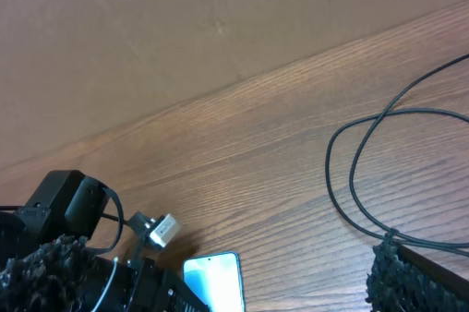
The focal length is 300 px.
the phone z distance from camera - 388mm
TCP line-up move for the phone - left 26mm, then down 248mm
